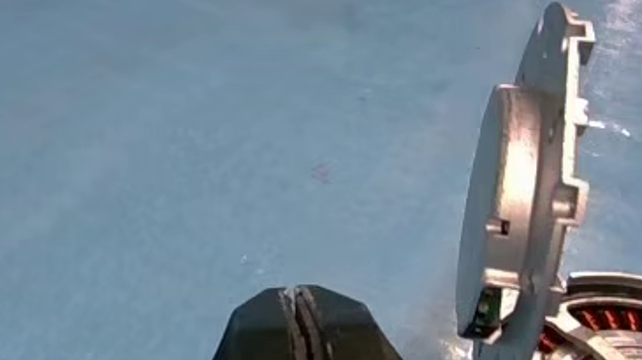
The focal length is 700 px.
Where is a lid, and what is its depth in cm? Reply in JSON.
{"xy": [526, 199], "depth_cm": 14.3}
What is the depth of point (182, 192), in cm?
30.4
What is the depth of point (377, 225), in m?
0.294
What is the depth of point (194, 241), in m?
0.282
